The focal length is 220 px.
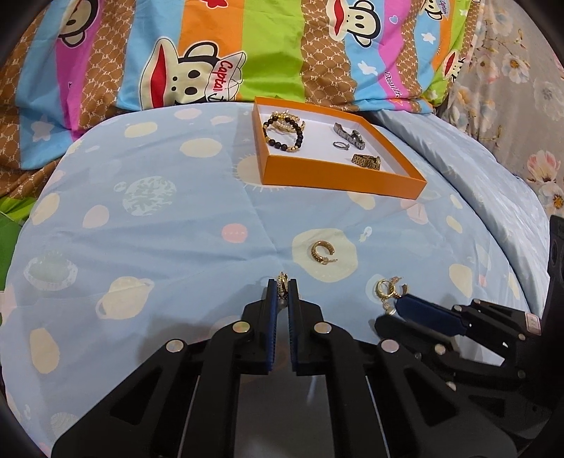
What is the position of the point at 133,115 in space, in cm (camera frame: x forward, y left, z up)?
(26.9, 25.4, 19.4)

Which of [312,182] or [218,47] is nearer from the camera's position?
[312,182]

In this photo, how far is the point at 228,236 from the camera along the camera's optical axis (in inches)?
6.11

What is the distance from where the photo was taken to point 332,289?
143mm

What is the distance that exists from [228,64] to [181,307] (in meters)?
0.439

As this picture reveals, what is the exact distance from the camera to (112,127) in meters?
0.237

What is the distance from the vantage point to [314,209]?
192mm

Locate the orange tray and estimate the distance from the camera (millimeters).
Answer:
[338,176], 205 millimeters

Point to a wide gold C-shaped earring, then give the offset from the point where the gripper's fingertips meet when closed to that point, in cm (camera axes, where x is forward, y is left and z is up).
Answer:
(320,251), offset (3.2, -3.0, 1.8)

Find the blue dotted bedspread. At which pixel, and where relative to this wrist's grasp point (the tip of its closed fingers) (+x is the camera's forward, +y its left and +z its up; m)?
(159, 218), offset (0.020, 0.095, 0.042)

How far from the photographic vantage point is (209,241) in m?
0.149

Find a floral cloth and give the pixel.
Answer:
(522, 88)

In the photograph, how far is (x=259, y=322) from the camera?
84 millimetres

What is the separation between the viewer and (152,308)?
0.108 metres

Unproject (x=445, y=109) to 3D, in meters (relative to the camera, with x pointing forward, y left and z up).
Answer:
(0.768, -0.864, 0.630)

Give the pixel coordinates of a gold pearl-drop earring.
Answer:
[282, 284]

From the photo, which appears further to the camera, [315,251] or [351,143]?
[351,143]

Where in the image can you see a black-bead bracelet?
(282, 132)

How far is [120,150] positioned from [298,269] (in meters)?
0.248

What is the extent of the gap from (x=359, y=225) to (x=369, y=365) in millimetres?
144

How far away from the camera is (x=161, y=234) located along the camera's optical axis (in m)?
0.143

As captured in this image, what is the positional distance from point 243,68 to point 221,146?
268 mm
